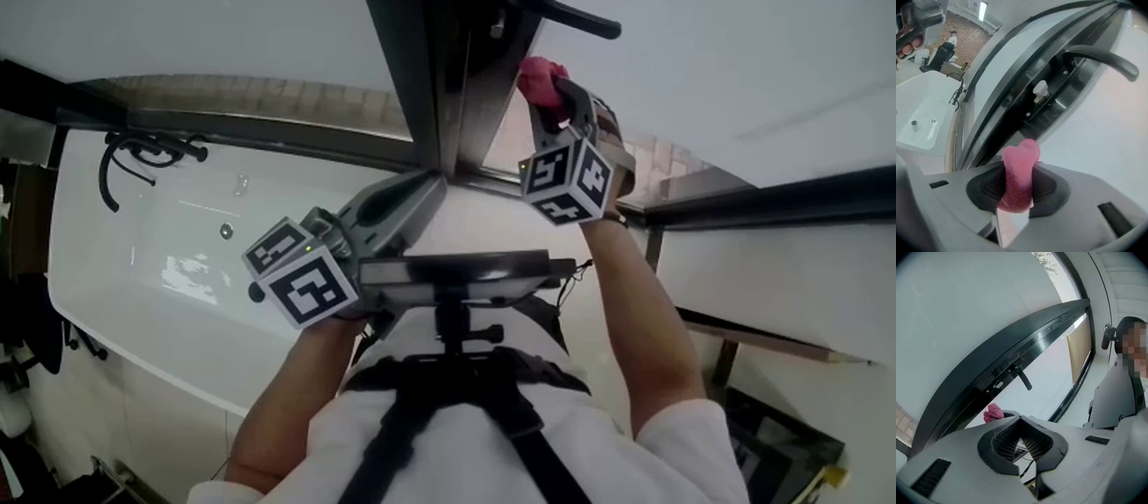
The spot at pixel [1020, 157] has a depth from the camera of 9.3 cm.
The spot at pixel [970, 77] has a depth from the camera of 169.1 cm.
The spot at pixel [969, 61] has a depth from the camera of 200.3 cm.
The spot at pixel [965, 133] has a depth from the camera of 80.8 cm.
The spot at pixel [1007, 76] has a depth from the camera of 16.7 cm.
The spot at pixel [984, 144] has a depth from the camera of 18.4 cm.
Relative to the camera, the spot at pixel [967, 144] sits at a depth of 24.9 cm.
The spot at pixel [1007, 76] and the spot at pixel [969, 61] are 368.9 cm apart.
